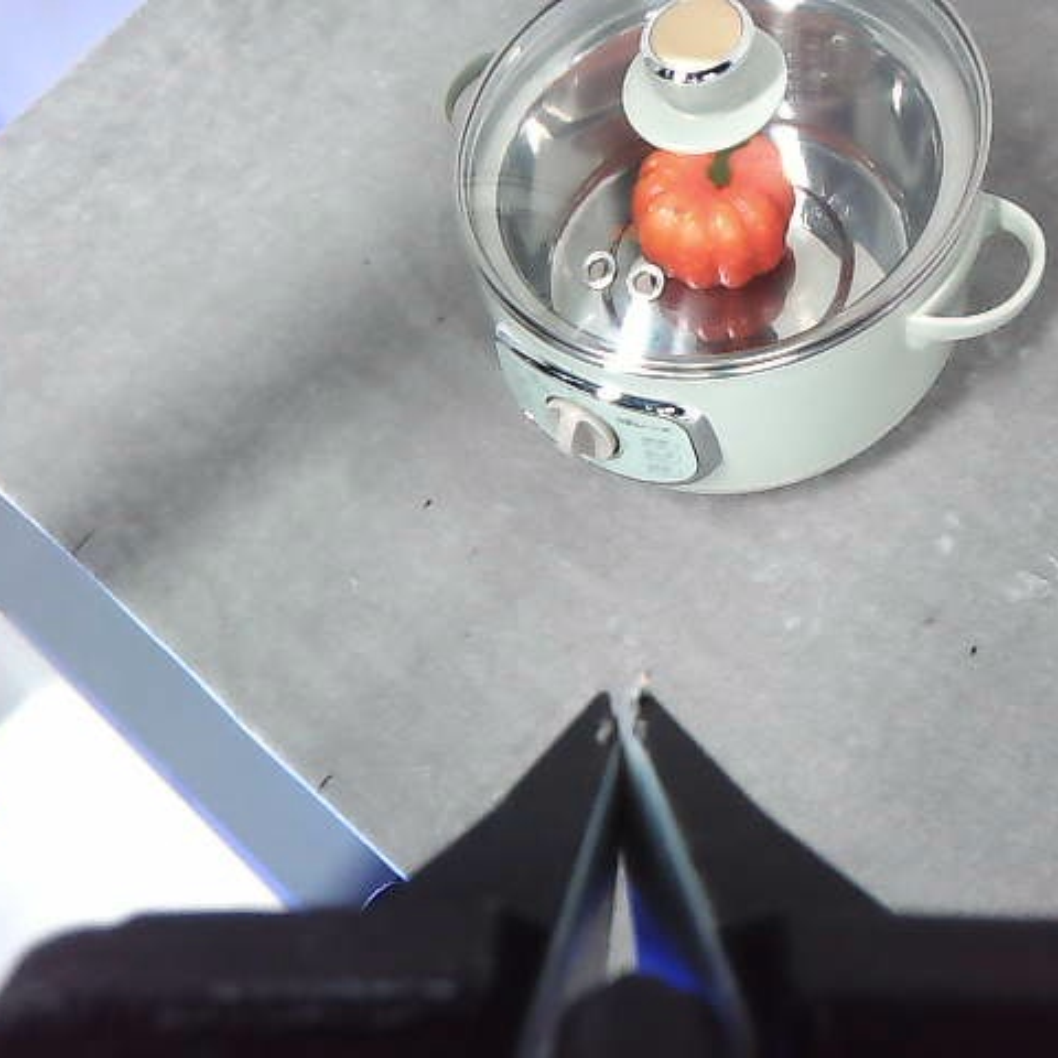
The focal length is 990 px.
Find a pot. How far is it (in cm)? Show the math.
Location: (783, 433)
Edges: (468, 246), (1045, 246)
Size in the image = 1045 - 468 = 577 px
True size ≈ 25.0 cm
Depth = focal length * true size / size in the image = 990 * 25.0 / 577 = 42.9 cm
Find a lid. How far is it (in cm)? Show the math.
Location: (708, 135)
Edges: (459, 187), (977, 187)
Size in the image = 977 - 459 = 518 px
True size ≈ 23.4 cm
Depth = focal length * true size / size in the image = 990 * 23.4 / 518 = 44.7 cm
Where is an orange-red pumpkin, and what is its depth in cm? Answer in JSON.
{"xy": [713, 214], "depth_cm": 47.3}
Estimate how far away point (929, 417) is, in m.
0.531
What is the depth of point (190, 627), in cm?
55.4
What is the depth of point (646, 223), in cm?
49.2
